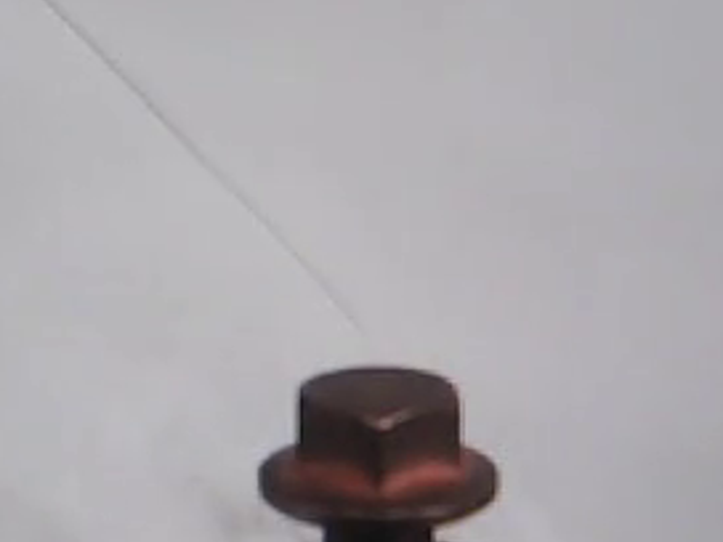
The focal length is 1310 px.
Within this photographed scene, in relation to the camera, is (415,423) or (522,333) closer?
(415,423)

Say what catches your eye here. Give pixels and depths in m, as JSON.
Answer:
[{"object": "bolt", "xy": [378, 458], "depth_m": 0.100}]

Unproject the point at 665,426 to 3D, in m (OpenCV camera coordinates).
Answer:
(0.156, 0.080, 0.671)

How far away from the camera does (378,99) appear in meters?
0.69

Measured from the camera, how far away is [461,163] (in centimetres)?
68.0

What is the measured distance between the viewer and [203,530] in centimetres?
53.8

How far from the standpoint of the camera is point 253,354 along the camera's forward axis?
2.147 feet

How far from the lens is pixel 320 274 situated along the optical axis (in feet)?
2.40

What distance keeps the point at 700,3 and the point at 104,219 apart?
303 mm

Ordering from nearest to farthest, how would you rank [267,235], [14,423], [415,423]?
[415,423] < [14,423] < [267,235]

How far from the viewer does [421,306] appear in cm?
70.8

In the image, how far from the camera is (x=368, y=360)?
723 mm

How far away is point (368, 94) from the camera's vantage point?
2.267ft

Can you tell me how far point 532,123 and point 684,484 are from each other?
0.660ft

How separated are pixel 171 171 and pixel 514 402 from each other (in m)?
0.23

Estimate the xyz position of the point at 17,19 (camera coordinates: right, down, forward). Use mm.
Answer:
(-188, -137, 720)

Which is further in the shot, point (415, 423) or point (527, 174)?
point (527, 174)

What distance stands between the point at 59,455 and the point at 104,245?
14.5 cm
